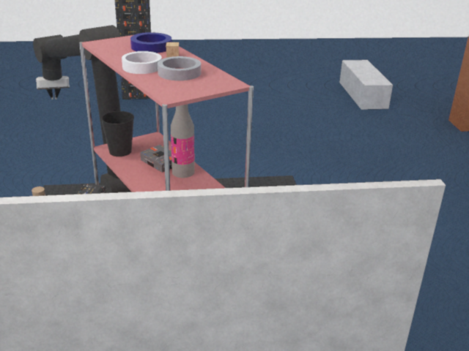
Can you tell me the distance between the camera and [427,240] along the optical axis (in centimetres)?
104.9

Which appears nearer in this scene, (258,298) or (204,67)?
(258,298)

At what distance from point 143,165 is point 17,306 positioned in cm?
60.7

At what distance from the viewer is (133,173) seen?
1.496 m

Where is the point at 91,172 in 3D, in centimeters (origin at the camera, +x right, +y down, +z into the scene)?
(-86.6, -2.0, 340.1)

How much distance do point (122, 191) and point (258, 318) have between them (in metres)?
0.865

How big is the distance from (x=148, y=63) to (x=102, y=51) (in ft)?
0.675

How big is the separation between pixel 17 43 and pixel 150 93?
16.399 ft

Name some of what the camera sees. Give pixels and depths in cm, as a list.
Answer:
- block (172, 49): 137.0 cm
- box (155, 158): 151.7 cm

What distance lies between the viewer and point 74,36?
178.0 cm

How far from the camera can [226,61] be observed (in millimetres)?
5300

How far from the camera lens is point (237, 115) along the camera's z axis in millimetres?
4192

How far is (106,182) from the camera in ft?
5.952

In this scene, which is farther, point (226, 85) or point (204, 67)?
point (204, 67)

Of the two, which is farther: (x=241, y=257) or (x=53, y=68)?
(x=53, y=68)

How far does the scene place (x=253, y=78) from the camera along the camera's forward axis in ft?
16.080

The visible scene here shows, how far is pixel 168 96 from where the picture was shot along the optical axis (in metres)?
1.162
